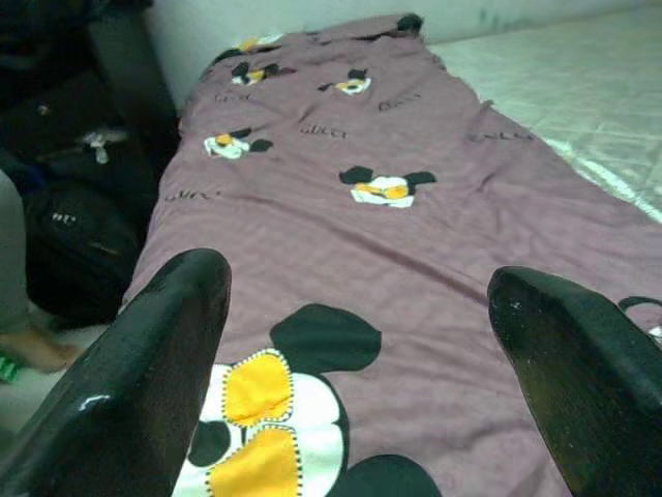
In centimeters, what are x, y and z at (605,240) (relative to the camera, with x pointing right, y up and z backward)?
(29.1, 0.8, -44.5)

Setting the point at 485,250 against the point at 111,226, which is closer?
the point at 485,250

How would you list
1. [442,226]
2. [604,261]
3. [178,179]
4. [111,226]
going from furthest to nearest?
[111,226] → [178,179] → [442,226] → [604,261]

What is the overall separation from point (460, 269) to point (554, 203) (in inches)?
6.66

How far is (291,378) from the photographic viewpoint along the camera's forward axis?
37.6cm

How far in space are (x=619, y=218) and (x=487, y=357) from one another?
0.25m

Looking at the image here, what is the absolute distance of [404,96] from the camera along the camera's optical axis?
2.840ft

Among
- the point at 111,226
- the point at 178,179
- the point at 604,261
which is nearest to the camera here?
the point at 604,261

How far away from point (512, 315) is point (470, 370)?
0.945 ft

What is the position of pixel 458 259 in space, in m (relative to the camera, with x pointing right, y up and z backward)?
(0.141, -0.013, -0.467)

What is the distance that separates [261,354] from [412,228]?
0.795 ft

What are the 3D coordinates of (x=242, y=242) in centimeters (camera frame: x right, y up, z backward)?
(-11.6, 0.7, -55.7)

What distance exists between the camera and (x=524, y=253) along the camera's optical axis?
1.518ft

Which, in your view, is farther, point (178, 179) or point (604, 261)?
point (178, 179)

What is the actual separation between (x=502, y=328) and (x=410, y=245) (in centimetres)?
40.4

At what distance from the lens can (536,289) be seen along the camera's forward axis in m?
0.08

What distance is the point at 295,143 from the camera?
0.78 metres

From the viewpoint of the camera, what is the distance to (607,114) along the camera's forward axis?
0.75m

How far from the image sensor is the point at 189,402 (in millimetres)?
79

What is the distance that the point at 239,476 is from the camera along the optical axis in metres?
0.31

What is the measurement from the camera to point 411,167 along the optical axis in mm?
649

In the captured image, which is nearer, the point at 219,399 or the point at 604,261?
the point at 219,399

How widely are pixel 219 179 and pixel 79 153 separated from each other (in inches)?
19.60
